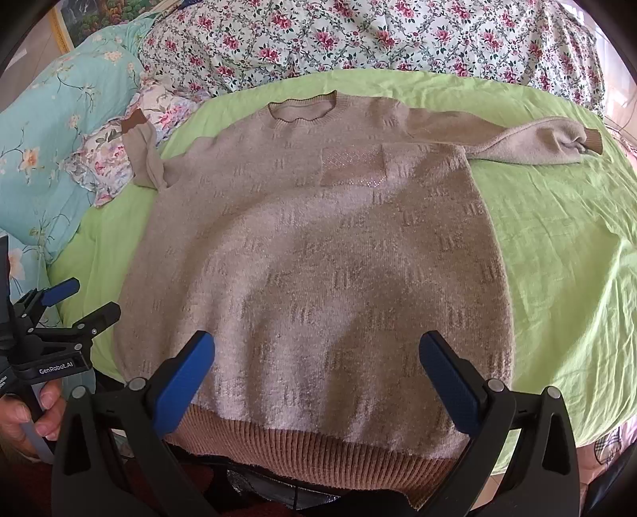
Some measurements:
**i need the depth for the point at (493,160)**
24.5 centimetres

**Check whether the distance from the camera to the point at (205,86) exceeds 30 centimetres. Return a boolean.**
True

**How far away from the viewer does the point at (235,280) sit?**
22.7 centimetres

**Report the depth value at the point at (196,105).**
55.9 centimetres

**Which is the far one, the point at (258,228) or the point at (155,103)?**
The point at (155,103)

